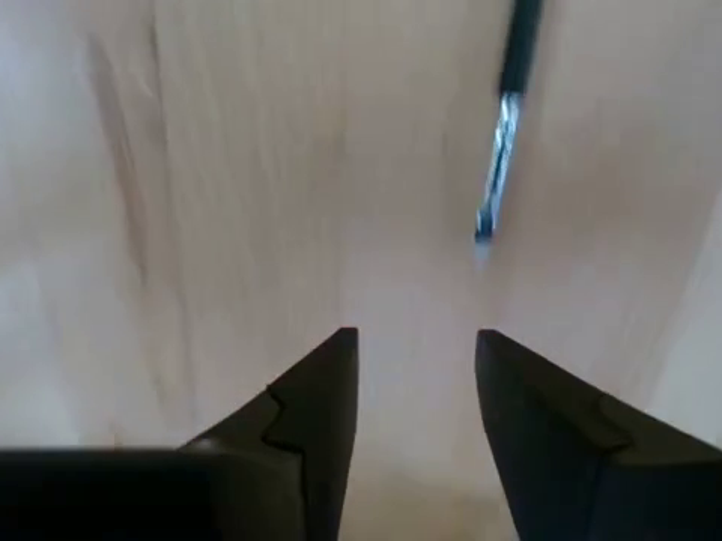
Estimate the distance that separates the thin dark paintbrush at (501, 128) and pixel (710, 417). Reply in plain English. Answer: Estimated: 10.7 centimeters.
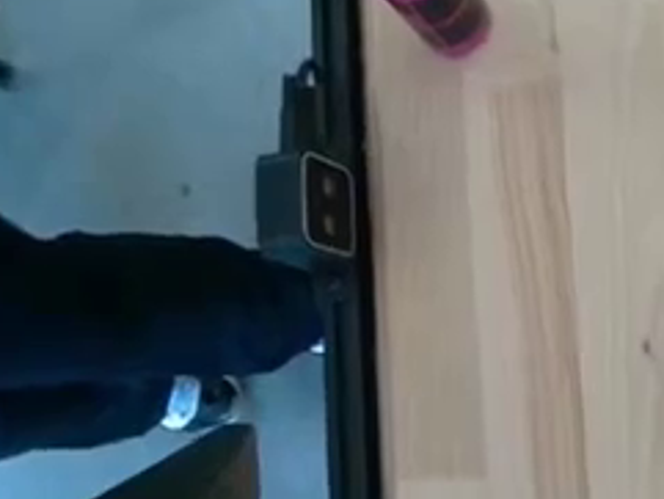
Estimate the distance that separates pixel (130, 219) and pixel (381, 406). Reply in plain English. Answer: Estimated: 120.1 centimeters.
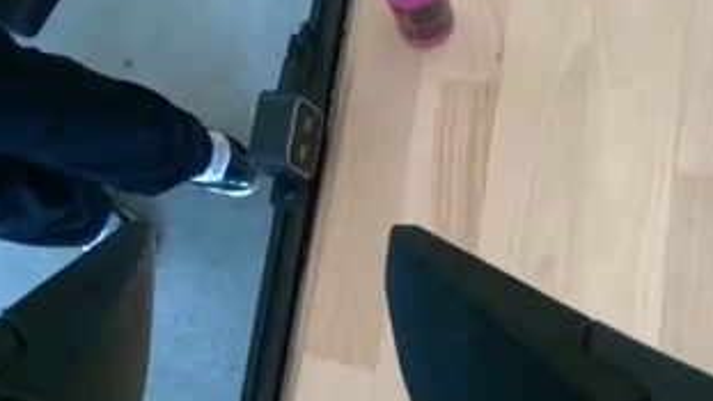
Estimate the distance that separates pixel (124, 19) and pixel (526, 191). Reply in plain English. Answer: Estimated: 125.1 centimeters.
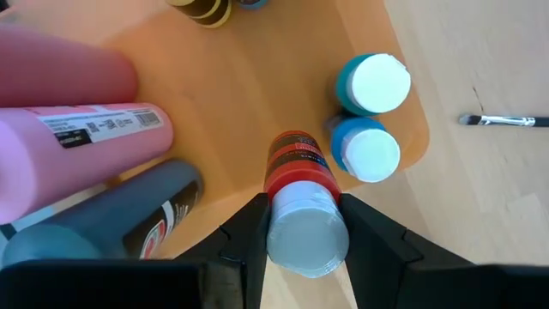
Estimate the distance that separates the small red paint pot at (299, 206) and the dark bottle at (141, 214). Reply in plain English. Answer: Estimated: 11.0 centimeters.
